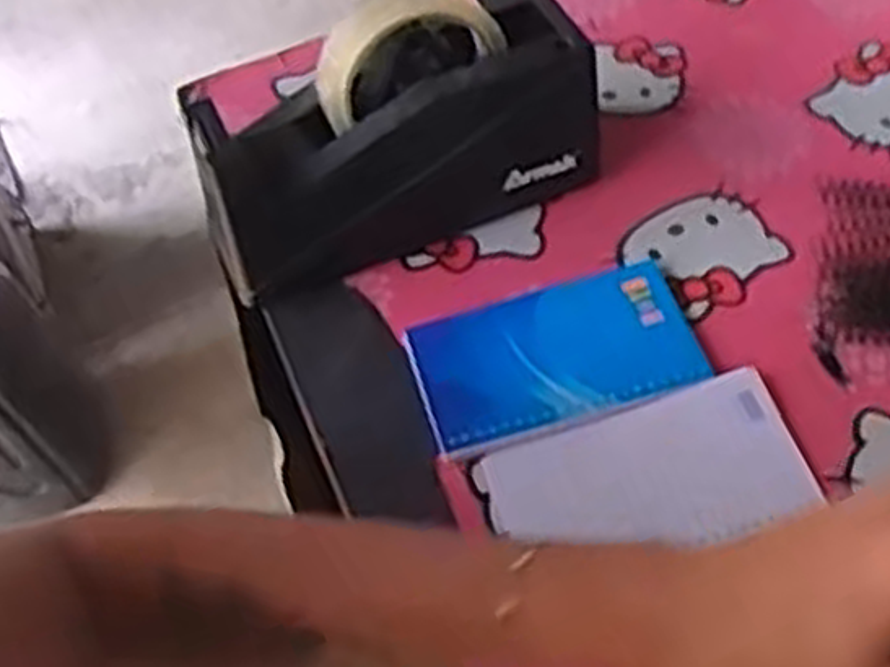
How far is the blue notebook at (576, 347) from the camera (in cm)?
58.2
